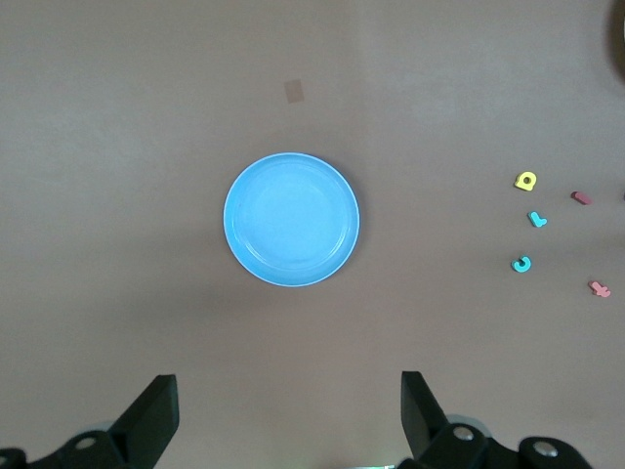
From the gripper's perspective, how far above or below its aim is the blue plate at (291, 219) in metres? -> 0.055 metres up
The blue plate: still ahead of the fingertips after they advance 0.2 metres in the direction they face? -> yes
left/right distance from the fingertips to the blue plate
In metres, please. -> 0.026 metres to the left
